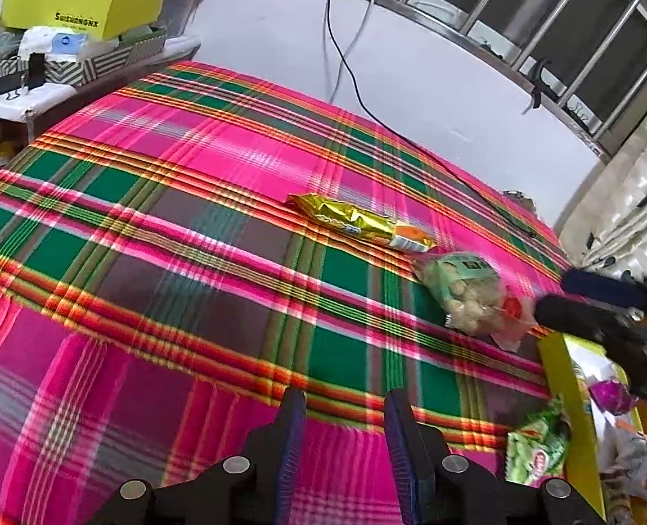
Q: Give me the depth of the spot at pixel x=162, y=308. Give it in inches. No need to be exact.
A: Maybe 7 in.
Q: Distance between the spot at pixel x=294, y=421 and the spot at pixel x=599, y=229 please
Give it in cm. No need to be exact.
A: Roughly 91 cm in a straight line.
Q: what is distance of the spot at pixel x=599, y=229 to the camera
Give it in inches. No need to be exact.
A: Somewhere near 26 in.
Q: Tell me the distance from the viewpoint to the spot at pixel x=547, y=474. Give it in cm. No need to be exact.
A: The camera is 17 cm from the spot at pixel x=547, y=474.
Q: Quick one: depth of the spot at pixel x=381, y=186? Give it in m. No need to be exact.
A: The spot at pixel x=381, y=186 sits about 0.38 m away.
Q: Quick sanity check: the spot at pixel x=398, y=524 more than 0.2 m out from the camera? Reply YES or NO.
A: NO
